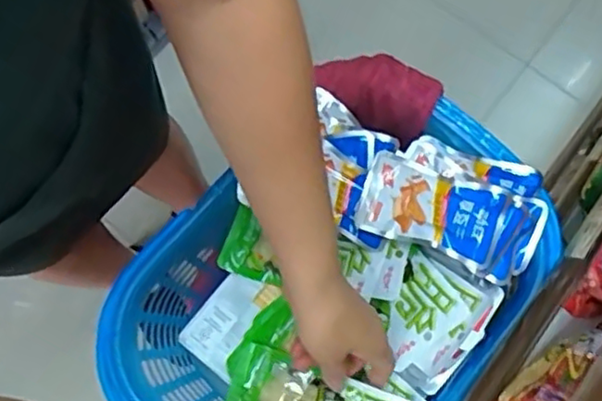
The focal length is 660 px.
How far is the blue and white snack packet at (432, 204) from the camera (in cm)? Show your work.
Edges: (362, 188), (499, 234)
Real span ≈ 12.9 cm
Apparent span = √((499 − 362)² + (234 − 188)²) = 145 px
Depth = focal length × real span / apparent span = 660 × 12.9 / 145 = 58.7 cm
